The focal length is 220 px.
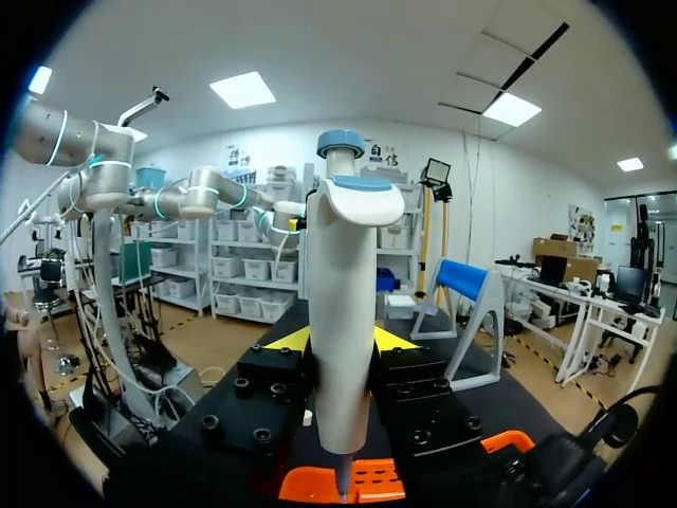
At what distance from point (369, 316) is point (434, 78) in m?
2.39

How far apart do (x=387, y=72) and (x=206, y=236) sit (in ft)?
9.34

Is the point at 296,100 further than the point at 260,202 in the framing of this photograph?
Yes

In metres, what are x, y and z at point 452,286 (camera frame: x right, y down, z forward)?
(0.280, 0.099, 0.520)

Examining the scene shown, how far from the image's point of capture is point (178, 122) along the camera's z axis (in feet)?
7.20

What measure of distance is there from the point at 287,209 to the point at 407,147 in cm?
246.6

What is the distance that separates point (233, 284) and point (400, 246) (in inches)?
82.84

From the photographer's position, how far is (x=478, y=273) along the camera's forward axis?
413 mm

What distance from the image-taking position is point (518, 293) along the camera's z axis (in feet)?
8.07

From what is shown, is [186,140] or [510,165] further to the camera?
[186,140]

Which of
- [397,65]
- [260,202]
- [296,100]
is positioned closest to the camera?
[260,202]

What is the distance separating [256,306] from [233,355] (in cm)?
68.7

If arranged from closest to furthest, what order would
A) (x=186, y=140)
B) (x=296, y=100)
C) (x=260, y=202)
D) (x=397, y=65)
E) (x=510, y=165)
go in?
(x=260, y=202) → (x=397, y=65) → (x=296, y=100) → (x=510, y=165) → (x=186, y=140)

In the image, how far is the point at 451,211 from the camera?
261.4cm

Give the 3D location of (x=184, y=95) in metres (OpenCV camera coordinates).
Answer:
(-1.839, -1.761, 1.628)

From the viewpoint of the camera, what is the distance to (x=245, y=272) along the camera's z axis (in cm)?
232.7

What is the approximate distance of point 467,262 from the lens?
2.62m

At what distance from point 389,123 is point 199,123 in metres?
2.73

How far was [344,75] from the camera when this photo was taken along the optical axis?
170.8cm

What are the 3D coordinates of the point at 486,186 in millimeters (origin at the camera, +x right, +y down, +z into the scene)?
(1993, -852, 2578)

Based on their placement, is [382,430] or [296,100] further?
[296,100]

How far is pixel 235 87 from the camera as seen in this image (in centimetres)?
170.0

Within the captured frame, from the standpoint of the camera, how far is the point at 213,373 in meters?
1.32
